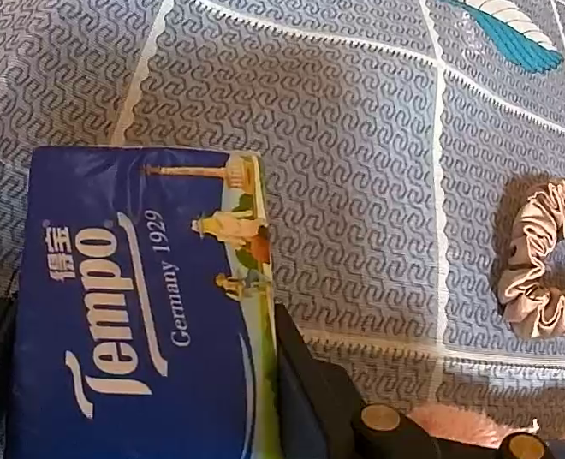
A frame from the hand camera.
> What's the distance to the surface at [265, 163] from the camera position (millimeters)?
Approx. 150 mm.
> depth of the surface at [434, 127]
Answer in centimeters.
Approx. 18.3 cm.
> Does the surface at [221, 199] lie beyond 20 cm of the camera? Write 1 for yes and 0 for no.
0
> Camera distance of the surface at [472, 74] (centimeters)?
Approx. 20.5 cm.
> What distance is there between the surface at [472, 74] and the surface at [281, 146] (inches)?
Approx. 4.1 in.
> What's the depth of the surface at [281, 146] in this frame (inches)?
Approx. 6.1 in.
